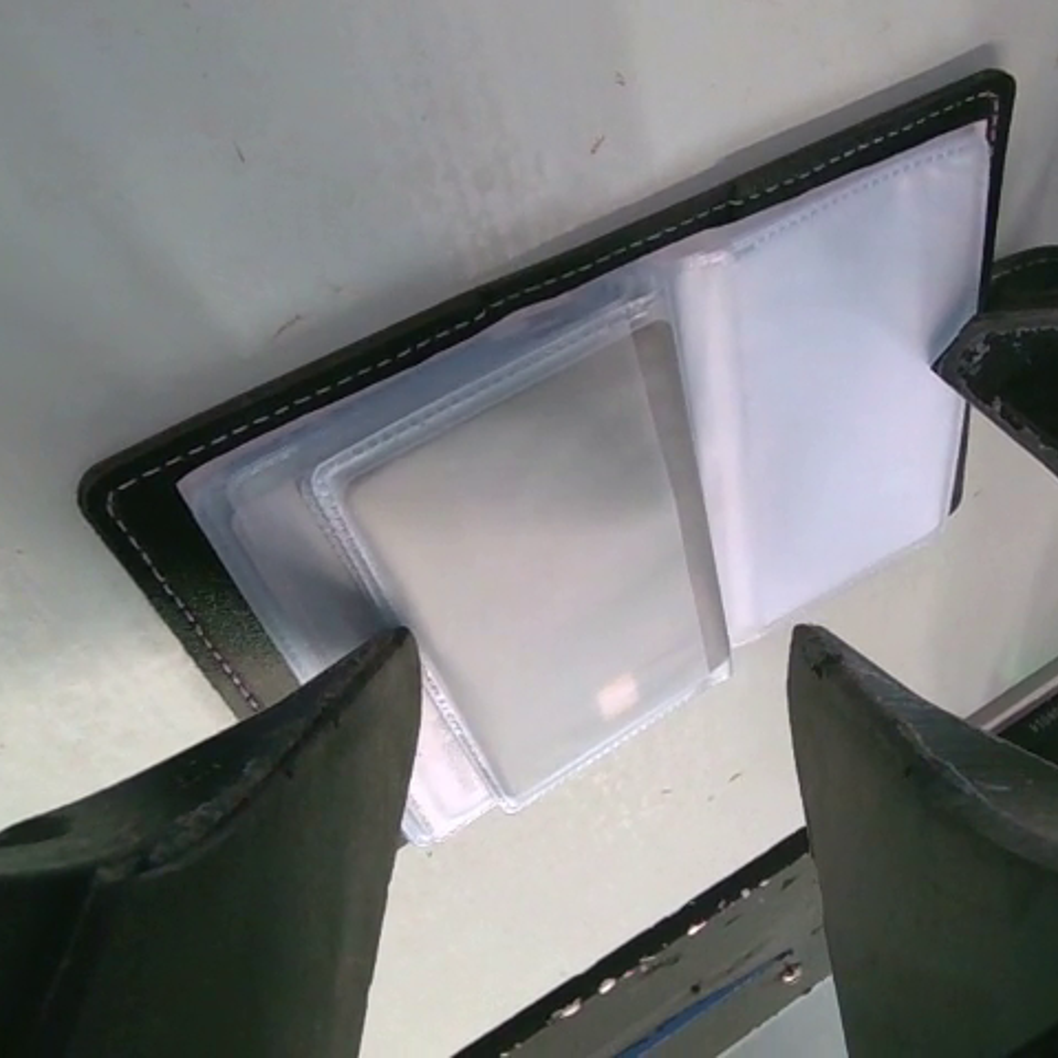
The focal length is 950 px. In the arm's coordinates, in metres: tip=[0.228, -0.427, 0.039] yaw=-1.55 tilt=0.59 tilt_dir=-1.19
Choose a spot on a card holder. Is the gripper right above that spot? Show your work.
Card holder: at (574, 479)
Where the gripper would land: (543, 580)
Error right in the image ≈ 0.007 m
Error up in the image ≈ 0.017 m
Image right, in the arm's axes = (cos(yaw), sin(yaw)) = (cos(-1.55), sin(-1.55)) = (0.021, -1.000)
Image up, in the arm's axes = (-sin(yaw), cos(yaw)) = (1.000, 0.021)
Move = error right × image right + error up × image up = 0.007 × (0.021, -1.000) + 0.017 × (1.000, 0.021) = (0.017, -0.007) m
New position = tip + move = (0.228, -0.427) + (0.017, -0.007) = (0.245, -0.434) m
Length of the move = √(0.017² + (-0.007)²) = 0.018 m
Lined up (within 0.02 m)? 0.018 < 0.02, so yes
